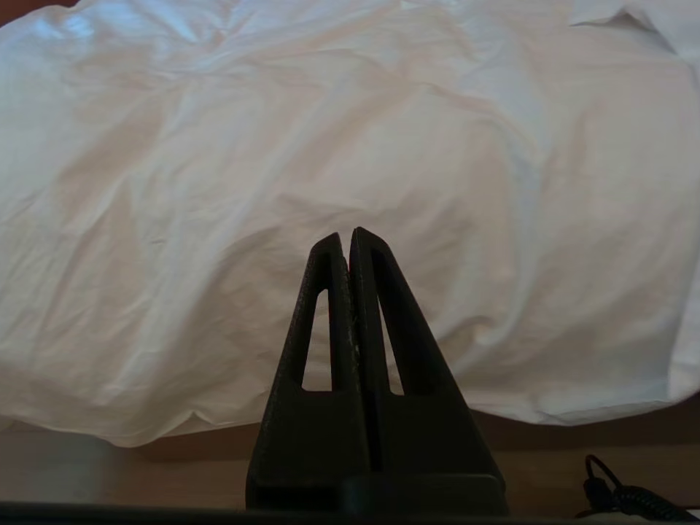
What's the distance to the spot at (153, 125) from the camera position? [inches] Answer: 16.7 in or so.
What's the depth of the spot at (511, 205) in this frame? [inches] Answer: Looks like 14.4 in.
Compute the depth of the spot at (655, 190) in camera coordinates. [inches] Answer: I'd estimate 14.1 in.
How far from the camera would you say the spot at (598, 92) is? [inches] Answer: Close to 15.9 in.
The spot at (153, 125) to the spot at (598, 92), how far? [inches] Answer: It comes to 15.0 in.
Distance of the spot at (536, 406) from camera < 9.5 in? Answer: No.
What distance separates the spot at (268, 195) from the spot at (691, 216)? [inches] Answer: The distance is about 11.8 in.
